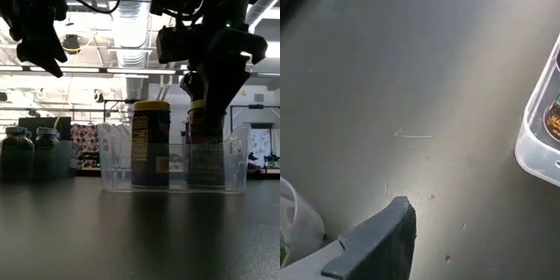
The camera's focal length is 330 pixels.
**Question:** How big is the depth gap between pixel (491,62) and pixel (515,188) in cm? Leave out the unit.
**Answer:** 5.8

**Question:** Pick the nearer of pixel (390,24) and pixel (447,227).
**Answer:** pixel (447,227)

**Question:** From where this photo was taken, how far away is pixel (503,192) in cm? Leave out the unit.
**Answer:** 30.7

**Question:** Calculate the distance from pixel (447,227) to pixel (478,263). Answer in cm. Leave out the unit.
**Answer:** 4.2

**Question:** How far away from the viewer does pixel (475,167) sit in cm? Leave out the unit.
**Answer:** 31.9

